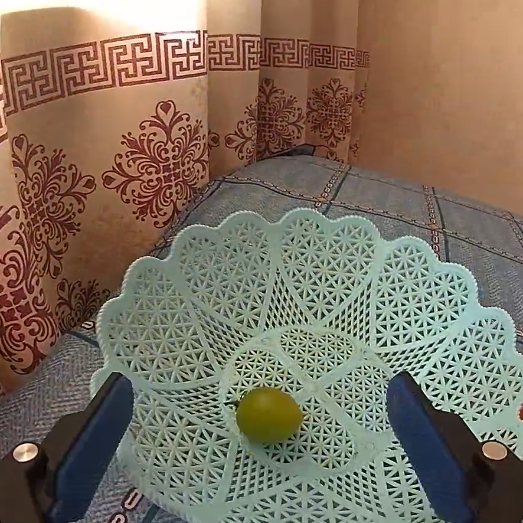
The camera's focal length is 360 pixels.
farthest of the pale blue lattice basket and the green tomato at (268,414):
the pale blue lattice basket
